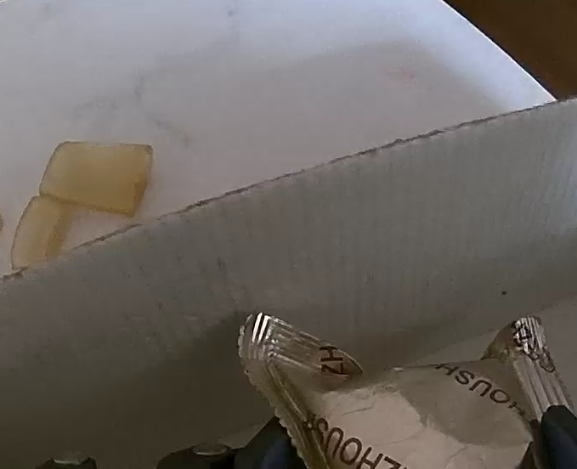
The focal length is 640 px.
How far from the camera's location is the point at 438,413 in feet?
0.43

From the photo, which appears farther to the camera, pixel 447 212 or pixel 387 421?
pixel 447 212

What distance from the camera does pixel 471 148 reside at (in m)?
0.14

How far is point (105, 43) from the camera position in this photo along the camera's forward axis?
35.4cm

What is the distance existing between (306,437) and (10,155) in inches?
9.54

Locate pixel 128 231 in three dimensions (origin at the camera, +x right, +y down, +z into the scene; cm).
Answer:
(-3.3, -0.1, 12.8)

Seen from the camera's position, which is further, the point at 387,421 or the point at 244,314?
the point at 244,314

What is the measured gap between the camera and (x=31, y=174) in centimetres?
29.7

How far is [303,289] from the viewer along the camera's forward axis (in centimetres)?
16.3

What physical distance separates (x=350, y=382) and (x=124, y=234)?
0.06 metres

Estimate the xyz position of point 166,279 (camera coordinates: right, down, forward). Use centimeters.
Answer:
(-2.8, 1.0, 14.2)

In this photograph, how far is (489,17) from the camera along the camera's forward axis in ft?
5.29

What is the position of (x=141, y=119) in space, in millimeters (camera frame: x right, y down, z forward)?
(-75, -57, 313)

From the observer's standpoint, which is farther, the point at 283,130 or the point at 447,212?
the point at 283,130

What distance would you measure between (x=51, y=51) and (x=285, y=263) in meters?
0.28

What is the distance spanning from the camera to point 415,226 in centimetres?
16.0

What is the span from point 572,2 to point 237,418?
6.043 feet

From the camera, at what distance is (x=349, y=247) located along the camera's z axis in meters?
0.16

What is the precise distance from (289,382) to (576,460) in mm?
66

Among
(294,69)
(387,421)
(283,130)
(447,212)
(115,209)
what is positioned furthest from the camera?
(294,69)

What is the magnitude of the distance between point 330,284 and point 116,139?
0.18m

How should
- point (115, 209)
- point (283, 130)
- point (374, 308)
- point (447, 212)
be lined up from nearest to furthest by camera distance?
point (447, 212), point (374, 308), point (115, 209), point (283, 130)

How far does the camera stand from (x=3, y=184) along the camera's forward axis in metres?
0.30
